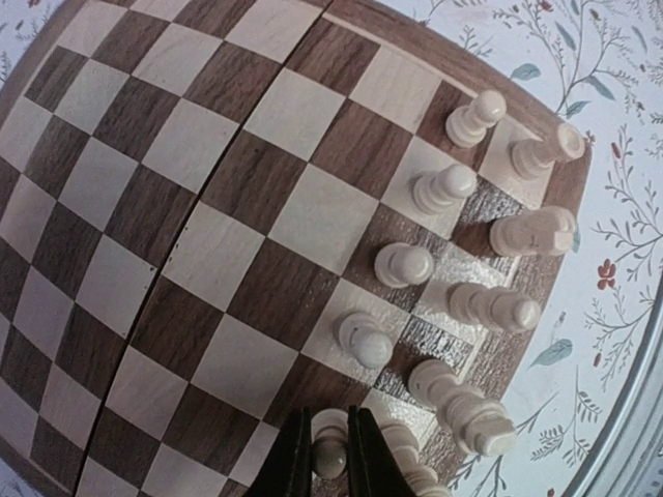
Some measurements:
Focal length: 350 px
(1) Which lies at a shorter distance from the camera: the spot at pixel (x=393, y=366) or the spot at pixel (x=407, y=249)?
Solution: The spot at pixel (x=407, y=249).
(2) I want to know how far the spot at pixel (x=54, y=391) is from the spot at pixel (x=211, y=170).
Solution: 11.8cm.
(3) Please report the distance between the lens and the spot at pixel (x=447, y=222).
Solution: 12.8cm.
(4) Distance of the spot at pixel (x=138, y=17) from the lens?
Solution: 12.5cm.
(5) More than 5.6cm between the camera and the spot at pixel (x=508, y=338)? Answer yes or no.
Solution: Yes.
